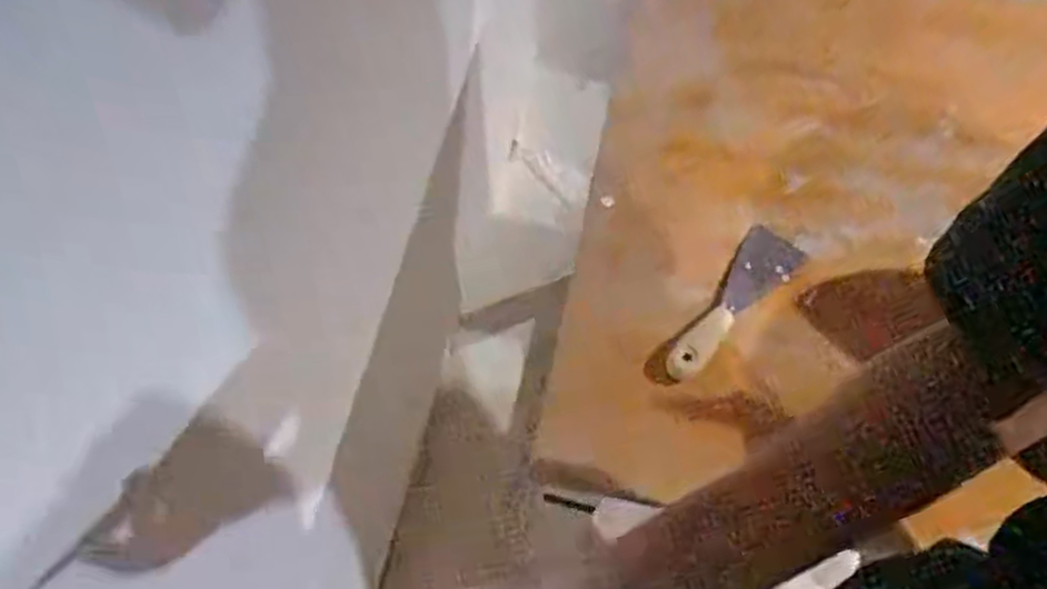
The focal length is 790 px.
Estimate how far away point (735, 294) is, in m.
0.717
